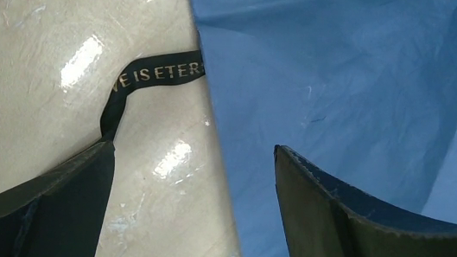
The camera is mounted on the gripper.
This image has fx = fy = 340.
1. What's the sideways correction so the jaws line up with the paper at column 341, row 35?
right 4.4 inches
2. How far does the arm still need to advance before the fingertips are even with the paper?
5.2 inches
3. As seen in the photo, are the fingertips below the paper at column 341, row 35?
yes
